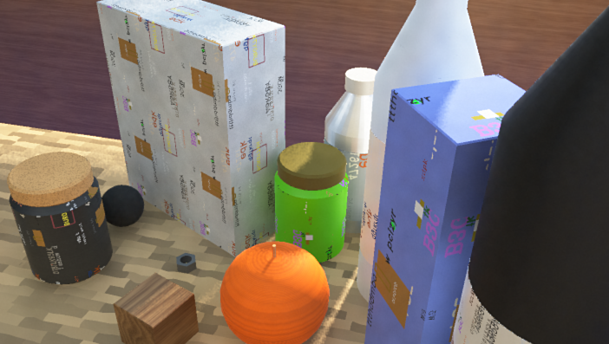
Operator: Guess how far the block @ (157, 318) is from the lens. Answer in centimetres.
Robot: 39.9 centimetres
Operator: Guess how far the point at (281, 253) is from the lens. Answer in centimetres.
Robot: 40.8 centimetres
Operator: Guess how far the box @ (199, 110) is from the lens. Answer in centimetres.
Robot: 46.0 centimetres
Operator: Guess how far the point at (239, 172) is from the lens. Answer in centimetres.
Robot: 47.4 centimetres
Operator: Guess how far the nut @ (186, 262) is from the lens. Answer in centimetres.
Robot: 50.8 centimetres
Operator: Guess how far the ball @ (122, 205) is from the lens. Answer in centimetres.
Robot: 52.6 centimetres
